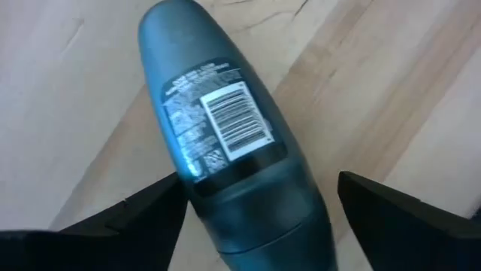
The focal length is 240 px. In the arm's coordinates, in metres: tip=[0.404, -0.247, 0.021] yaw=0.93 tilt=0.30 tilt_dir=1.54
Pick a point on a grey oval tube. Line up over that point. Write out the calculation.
Grey oval tube: at (222, 144)
Going straight down, the gripper lands at: (264, 180)
Offset right in the picture ≈ -0.024 m
Offset up in the picture ≈ 0.024 m
Picture right, in the arm's axes = (cos(yaw), sin(yaw)) = (cos(0.93), sin(0.93)) = (0.598, 0.802)
Picture up, in the arm's axes = (-sin(yaw), cos(yaw)) = (-0.802, 0.598)
Move = offset right × picture right + offset up × picture up = -0.024 × (0.598, 0.802) + 0.024 × (-0.802, 0.598) = (-0.034, -0.005) m
Goal = tip + move = (0.404, -0.247) + (-0.034, -0.005) = (0.370, -0.252) m
Distance to move = √((-0.034)² + (-0.005)²) = 0.034 m
Lined up already (within 0.02 m)? 0.034 ≥ 0.02, so no
